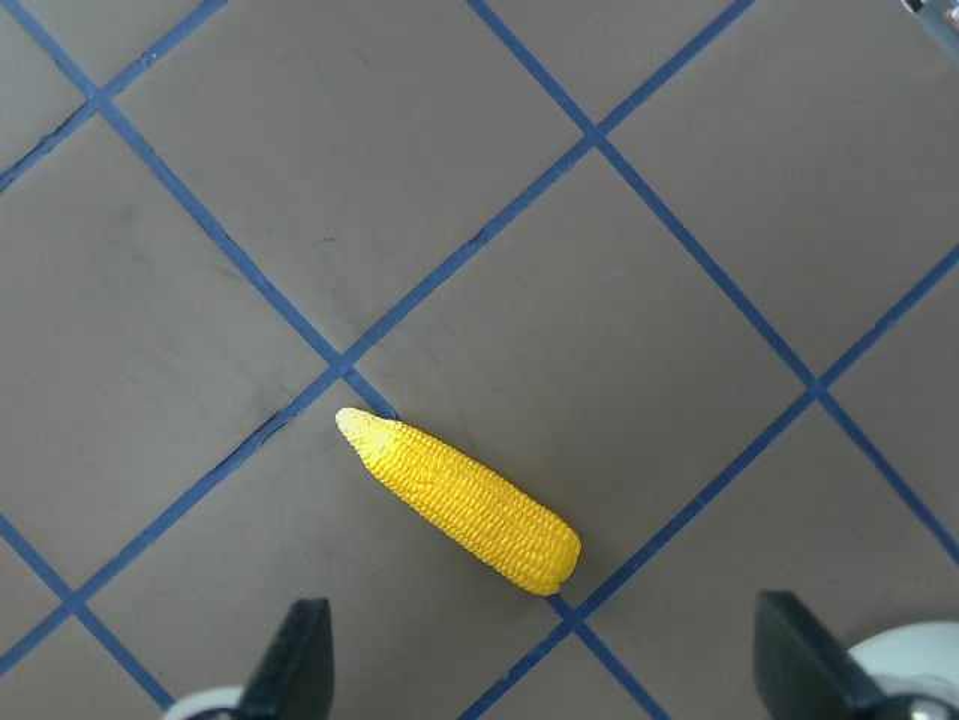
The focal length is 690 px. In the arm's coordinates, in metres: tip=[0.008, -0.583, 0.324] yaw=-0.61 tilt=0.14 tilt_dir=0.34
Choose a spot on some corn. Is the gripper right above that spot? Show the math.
Corn: pixel (457, 494)
Going straight down, the gripper lands at: (465, 454)
Gap right in the picture ≈ -0.006 m
Gap up in the picture ≈ -0.023 m
Picture right, in the arm's axes = (cos(yaw), sin(yaw)) = (cos(-0.61), sin(-0.61)) = (0.820, -0.573)
Picture up, in the arm's axes = (-sin(yaw), cos(yaw)) = (0.573, 0.820)
Move = gap right × picture right + gap up × picture up = -0.006 × (0.820, -0.573) + (-0.023) × (0.573, 0.820) = (-0.018, -0.015) m
Target = tip + move = (0.008, -0.583) + (-0.018, -0.015) = (-0.010, -0.598) m
Length of the move = √((-0.018)² + (-0.015)²) = 0.023 m
Lined up (within 0.02 m)? 0.023 ≥ 0.02, so no
